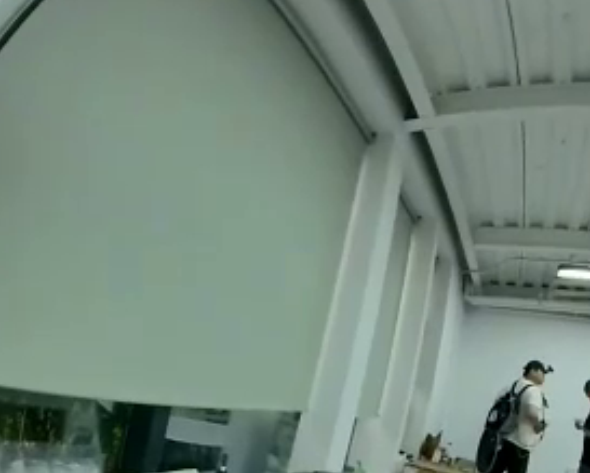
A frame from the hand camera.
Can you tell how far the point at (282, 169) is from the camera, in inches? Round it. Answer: 51 in
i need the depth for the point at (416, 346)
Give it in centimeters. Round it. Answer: 225 cm
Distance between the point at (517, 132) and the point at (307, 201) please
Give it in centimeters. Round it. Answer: 163 cm
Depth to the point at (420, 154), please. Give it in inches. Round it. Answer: 87 in
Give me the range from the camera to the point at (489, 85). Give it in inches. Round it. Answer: 69 in
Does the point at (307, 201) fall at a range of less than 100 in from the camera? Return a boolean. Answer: True
